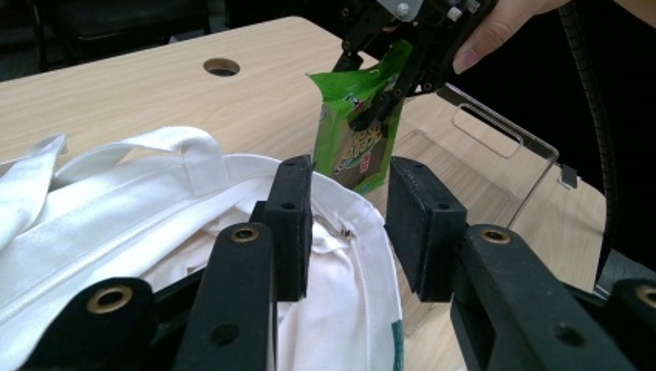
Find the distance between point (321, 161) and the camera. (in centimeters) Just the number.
25.2
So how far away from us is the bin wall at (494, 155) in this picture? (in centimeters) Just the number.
46.5
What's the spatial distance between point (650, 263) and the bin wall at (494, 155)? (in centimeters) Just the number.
116.5
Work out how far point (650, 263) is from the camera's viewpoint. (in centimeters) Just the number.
115.2
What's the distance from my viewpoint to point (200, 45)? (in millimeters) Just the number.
491
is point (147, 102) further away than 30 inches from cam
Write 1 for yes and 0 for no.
0
